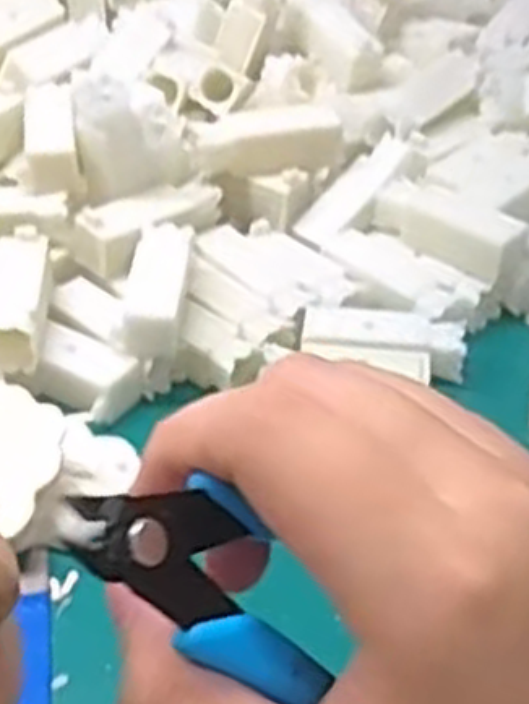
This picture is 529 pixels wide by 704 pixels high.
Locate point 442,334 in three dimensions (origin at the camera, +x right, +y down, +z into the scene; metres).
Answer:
(0.066, -0.006, 0.443)

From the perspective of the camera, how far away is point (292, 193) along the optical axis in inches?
19.51

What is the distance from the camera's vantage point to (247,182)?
494 mm

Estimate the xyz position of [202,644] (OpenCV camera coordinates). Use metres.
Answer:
(-0.011, 0.050, 0.195)

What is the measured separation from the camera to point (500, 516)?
0.19 m

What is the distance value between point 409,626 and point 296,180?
0.33 meters

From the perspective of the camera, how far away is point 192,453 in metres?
0.20

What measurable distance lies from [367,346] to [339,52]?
176mm

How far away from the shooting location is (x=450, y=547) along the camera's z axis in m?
0.18

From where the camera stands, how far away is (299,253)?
48.5 cm

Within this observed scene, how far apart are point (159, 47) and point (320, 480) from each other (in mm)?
386

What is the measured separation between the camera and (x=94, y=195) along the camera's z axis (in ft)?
1.56

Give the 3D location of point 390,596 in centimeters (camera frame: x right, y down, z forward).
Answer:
(2.0, 3.9, 18.3)

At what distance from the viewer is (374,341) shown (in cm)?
43.8

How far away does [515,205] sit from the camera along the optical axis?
0.50 meters
